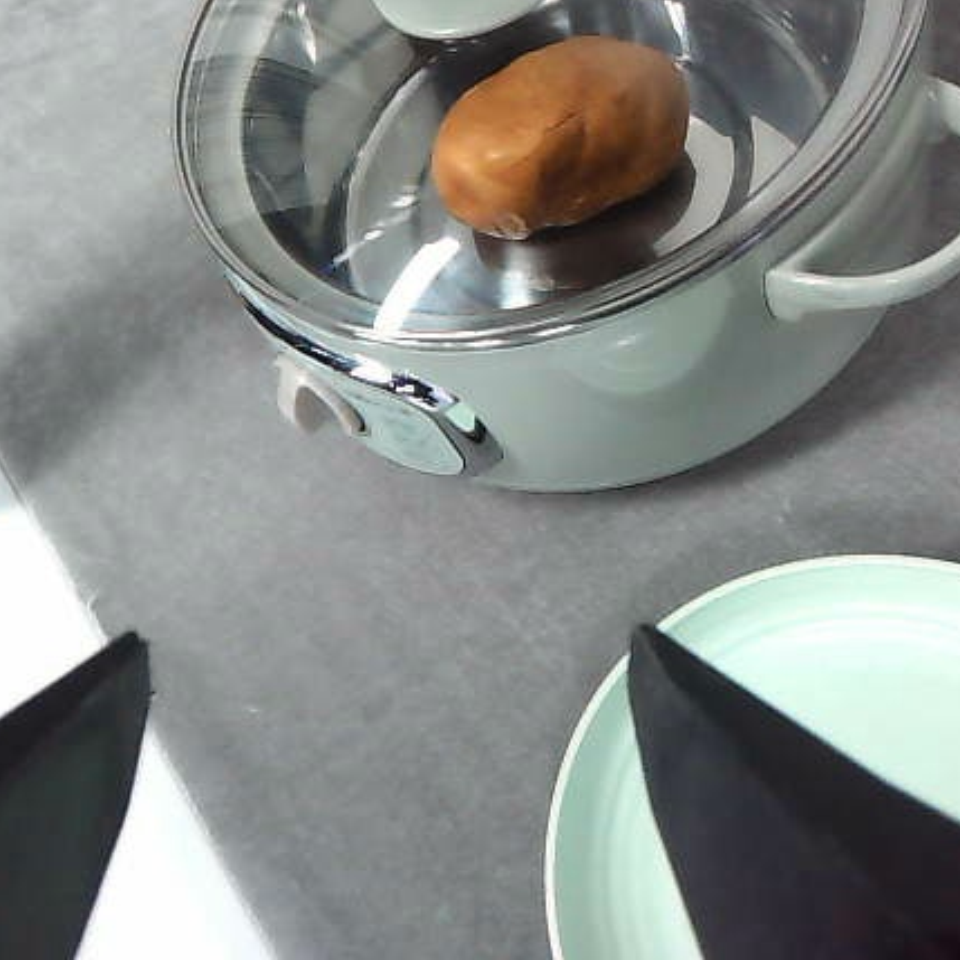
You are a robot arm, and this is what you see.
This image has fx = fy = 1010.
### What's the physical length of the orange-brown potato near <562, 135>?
Around 9.5 centimeters.

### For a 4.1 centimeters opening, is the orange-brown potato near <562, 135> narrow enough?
No.

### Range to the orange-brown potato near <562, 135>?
Around 34.5 centimeters.

